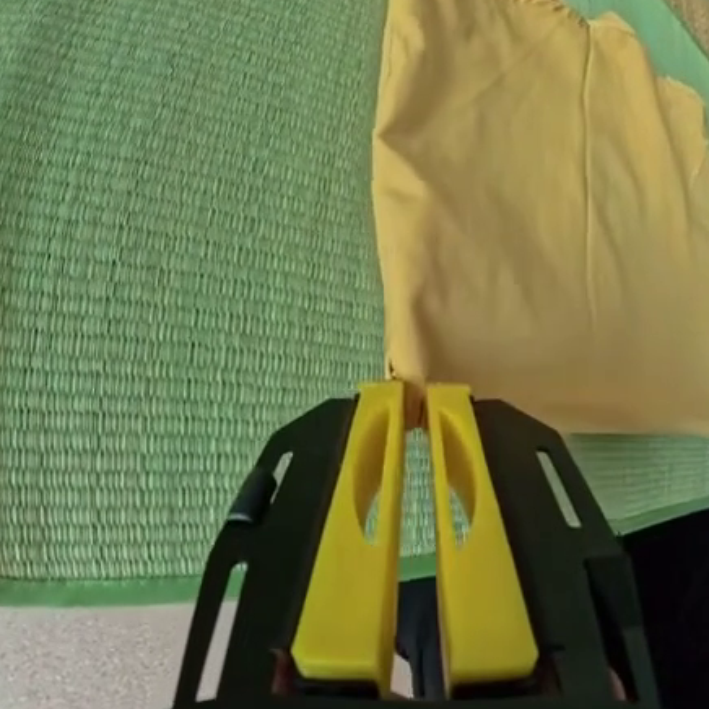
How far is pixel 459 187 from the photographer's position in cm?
24.1

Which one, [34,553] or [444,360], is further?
[444,360]

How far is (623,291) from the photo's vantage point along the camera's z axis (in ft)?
1.019

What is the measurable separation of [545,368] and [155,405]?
0.711 ft

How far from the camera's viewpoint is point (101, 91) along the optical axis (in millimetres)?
156

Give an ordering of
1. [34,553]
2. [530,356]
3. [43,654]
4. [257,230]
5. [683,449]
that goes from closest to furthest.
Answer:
[34,553], [257,230], [530,356], [683,449], [43,654]

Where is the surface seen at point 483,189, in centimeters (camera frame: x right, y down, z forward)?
(7.2, -9.7, 25.0)

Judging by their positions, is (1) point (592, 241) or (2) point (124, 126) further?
(1) point (592, 241)

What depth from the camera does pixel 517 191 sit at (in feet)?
0.863

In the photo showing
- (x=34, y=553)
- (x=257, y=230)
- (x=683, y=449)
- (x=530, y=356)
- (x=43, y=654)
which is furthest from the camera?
(x=43, y=654)

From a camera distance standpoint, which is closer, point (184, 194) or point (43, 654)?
point (184, 194)

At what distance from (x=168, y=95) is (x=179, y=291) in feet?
0.276

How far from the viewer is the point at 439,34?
227 millimetres

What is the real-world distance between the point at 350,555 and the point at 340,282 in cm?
14.7

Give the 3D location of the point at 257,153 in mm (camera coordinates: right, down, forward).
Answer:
(-43, -87, 188)

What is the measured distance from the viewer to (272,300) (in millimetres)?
189

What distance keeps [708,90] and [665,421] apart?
0.500 metres

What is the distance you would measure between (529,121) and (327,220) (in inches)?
6.86

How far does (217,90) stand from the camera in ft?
0.589

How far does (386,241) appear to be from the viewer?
214 millimetres

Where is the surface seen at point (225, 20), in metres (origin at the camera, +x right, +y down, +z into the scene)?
(-0.064, -0.156, 0.180)

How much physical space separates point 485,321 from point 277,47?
176mm

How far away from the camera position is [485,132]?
0.835 ft
